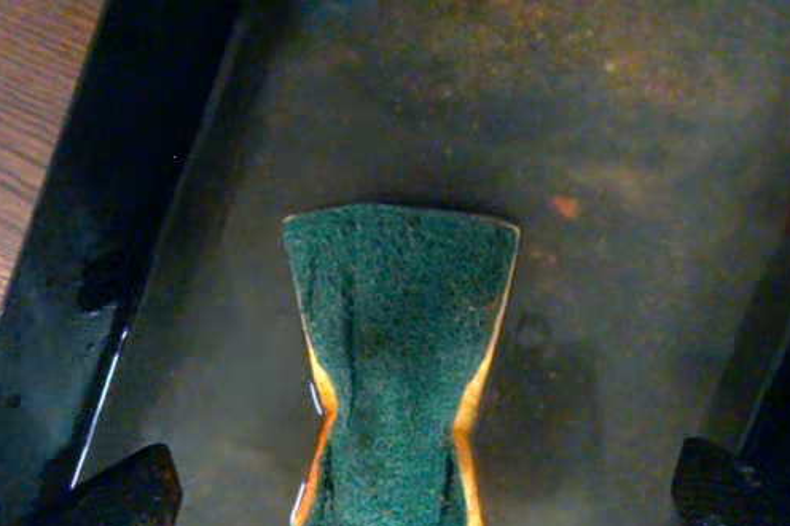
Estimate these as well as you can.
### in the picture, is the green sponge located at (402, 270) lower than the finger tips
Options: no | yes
no

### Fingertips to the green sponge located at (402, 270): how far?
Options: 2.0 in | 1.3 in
2.0 in

